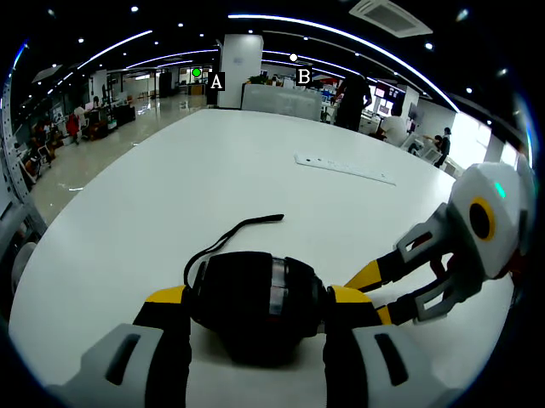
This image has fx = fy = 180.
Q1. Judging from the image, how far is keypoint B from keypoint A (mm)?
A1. 3315 millimeters

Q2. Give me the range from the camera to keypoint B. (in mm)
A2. 4406 millimeters

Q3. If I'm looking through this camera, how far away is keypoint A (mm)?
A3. 4535 millimeters

